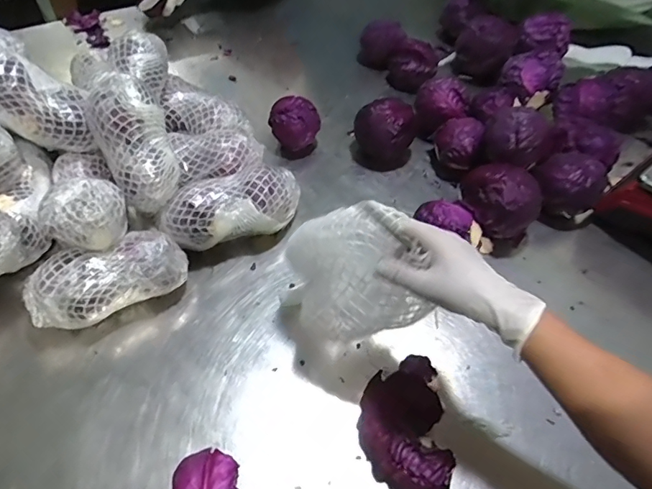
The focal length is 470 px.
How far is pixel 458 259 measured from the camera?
424 mm

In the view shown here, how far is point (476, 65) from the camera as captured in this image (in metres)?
0.927

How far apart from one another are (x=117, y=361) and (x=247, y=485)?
0.217 m

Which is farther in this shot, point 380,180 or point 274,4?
point 274,4

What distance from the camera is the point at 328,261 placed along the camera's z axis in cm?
48.6

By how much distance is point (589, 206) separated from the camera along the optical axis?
0.712 metres

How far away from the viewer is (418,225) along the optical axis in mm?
456

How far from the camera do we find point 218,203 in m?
0.611

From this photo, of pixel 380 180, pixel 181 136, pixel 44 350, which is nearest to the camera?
pixel 44 350

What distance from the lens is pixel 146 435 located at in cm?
50.9

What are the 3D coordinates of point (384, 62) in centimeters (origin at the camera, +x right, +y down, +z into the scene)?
(11.3, -35.0, 89.1)

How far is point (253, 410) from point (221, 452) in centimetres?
5.6

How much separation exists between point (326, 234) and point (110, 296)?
276 mm

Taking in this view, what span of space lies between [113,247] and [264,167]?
218mm

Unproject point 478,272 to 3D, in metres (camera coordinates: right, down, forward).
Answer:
(0.135, 0.024, 0.420)

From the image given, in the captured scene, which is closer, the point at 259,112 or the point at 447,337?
the point at 447,337

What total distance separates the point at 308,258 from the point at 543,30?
2.480 feet

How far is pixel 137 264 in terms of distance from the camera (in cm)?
55.0

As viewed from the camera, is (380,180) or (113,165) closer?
(113,165)

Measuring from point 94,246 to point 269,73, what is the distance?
536 millimetres

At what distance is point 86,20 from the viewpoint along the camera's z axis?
3.206 ft

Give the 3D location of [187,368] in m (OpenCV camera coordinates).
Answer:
(-0.167, 0.149, 0.561)

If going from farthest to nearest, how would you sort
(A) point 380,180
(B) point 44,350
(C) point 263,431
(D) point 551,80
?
(D) point 551,80, (A) point 380,180, (B) point 44,350, (C) point 263,431
